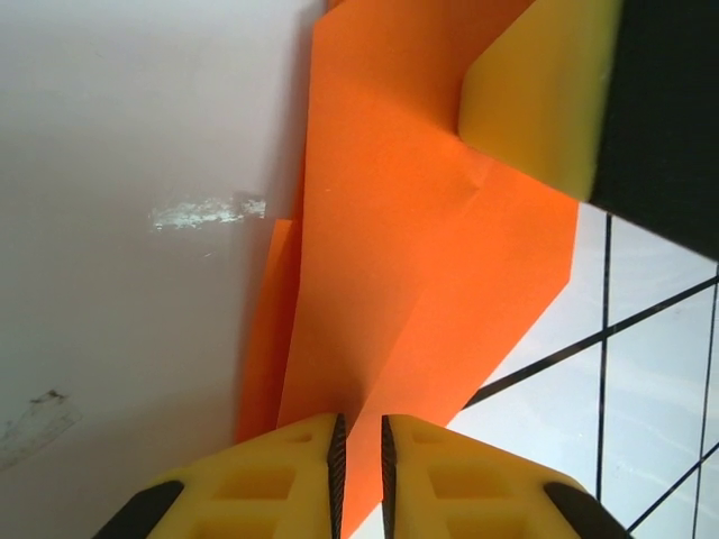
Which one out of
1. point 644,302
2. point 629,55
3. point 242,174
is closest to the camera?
point 629,55

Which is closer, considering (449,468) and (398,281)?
(449,468)

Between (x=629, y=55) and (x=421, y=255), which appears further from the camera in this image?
(x=421, y=255)

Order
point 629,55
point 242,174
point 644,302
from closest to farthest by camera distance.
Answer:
point 629,55 < point 242,174 < point 644,302

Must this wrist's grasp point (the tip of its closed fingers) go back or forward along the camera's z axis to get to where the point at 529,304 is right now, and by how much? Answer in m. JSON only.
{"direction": "forward", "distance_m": 0.034}

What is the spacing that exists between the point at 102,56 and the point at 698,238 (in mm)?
87

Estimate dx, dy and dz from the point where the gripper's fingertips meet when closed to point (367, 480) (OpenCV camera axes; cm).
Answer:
(0.1, 1.5, 1.0)

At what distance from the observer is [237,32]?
3.02 inches

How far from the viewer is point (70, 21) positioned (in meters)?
0.064

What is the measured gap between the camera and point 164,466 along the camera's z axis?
0.080 metres

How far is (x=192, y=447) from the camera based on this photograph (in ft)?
0.271

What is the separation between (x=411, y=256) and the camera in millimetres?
98

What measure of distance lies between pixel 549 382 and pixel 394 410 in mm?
69

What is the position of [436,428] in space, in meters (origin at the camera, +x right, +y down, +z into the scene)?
(0.015, 0.029, 0.082)

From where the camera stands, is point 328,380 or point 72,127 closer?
point 72,127

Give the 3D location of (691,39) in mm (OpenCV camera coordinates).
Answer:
(40, -28, 52)

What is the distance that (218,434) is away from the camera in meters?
0.085

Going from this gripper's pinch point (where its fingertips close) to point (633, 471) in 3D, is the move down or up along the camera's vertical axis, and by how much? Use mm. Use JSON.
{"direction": "down", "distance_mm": 51}

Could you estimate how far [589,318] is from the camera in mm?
152

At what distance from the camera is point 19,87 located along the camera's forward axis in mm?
62

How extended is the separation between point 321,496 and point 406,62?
81 millimetres

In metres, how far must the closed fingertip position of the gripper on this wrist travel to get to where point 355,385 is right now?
0.010

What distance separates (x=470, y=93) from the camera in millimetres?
91

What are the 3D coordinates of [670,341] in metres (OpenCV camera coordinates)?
(0.137, 0.030, 0.192)

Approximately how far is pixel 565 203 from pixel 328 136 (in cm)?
7.9

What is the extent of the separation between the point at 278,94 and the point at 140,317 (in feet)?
0.153
